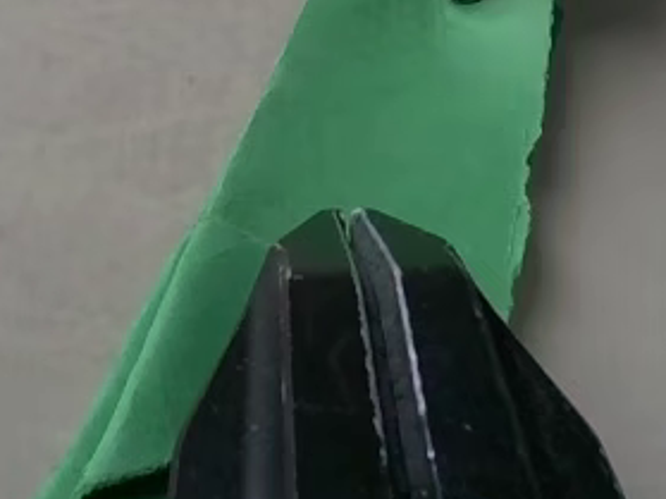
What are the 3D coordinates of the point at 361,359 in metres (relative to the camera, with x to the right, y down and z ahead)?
(0.002, 0.008, 0.069)

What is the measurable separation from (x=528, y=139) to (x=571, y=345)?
2.8 cm

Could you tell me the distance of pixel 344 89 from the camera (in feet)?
0.404

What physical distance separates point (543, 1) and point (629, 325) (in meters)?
0.046

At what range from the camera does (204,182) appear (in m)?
0.109

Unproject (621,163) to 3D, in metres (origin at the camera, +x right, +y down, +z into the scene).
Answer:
(0.040, -0.012, 0.132)

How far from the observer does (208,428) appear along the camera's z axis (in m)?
0.070

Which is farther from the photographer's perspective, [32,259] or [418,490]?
[32,259]

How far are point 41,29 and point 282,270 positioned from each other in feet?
0.178

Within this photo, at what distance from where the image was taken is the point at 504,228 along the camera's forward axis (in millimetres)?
118

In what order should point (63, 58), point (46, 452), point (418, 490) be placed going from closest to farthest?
1. point (418, 490)
2. point (46, 452)
3. point (63, 58)

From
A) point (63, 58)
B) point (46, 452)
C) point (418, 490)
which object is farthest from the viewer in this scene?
point (63, 58)

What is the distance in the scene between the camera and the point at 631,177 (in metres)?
0.131

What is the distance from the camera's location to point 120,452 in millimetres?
87

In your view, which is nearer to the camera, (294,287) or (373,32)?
(294,287)

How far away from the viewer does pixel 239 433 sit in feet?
0.220

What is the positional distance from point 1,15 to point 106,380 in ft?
0.163

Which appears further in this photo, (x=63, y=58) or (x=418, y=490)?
(x=63, y=58)

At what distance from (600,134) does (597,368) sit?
0.122 ft

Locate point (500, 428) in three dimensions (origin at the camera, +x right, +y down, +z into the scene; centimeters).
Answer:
(1.1, 1.2, 6.5)

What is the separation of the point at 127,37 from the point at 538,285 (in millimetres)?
60

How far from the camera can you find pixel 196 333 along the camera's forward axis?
0.320ft

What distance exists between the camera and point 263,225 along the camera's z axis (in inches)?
4.25
